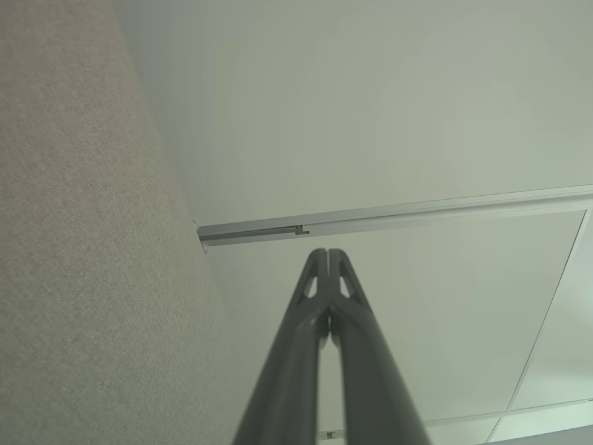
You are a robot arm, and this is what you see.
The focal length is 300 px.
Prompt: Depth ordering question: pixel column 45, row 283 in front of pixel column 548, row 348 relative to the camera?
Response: Yep.

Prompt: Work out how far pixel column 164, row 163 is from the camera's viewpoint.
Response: Around 35.9 cm.

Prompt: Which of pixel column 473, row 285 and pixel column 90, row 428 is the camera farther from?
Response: Pixel column 473, row 285.

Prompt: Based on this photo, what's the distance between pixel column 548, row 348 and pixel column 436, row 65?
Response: Around 117.9 cm.

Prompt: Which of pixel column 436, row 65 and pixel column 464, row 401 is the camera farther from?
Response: Pixel column 464, row 401.

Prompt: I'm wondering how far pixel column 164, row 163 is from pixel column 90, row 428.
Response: Around 25.7 cm.

